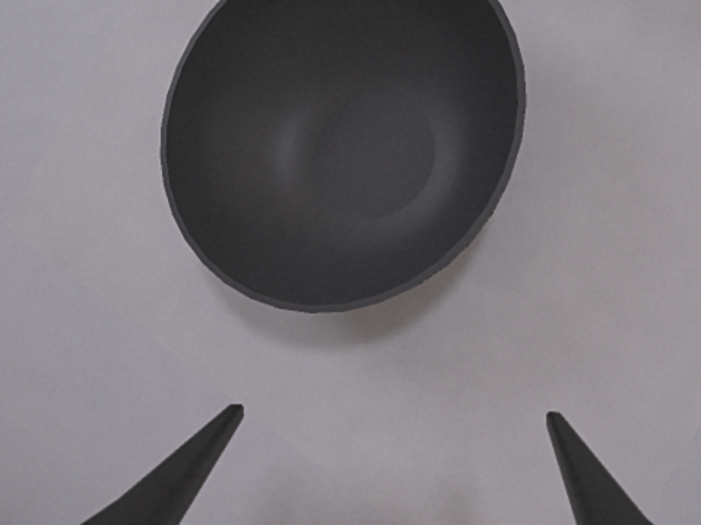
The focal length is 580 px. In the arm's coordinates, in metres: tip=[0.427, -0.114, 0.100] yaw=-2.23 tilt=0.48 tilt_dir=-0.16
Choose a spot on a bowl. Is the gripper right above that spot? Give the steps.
Bowl: pixel (341, 143)
Going straight down, the gripper lands at: (490, 380)
Gap right in the picture ≈ -0.075 m
Gap up in the picture ≈ 0.111 m
Picture right, in the arm's axes = (cos(yaw), sin(yaw)) = (cos(-2.23), sin(-2.23)) = (-0.612, -0.790)
Picture up, in the arm's axes = (-sin(yaw), cos(yaw)) = (0.790, -0.612)
Move = gap right × picture right + gap up × picture up = -0.075 × (-0.612, -0.790) + 0.111 × (0.790, -0.612) = (0.134, -0.009) m
Target = tip + move = (0.427, -0.114) + (0.134, -0.009) = (0.561, -0.123) m
Length of the move = √(0.134² + (-0.009)²) = 0.134 m
Lined up (within 0.02 m)? 0.134 ≥ 0.02, so no
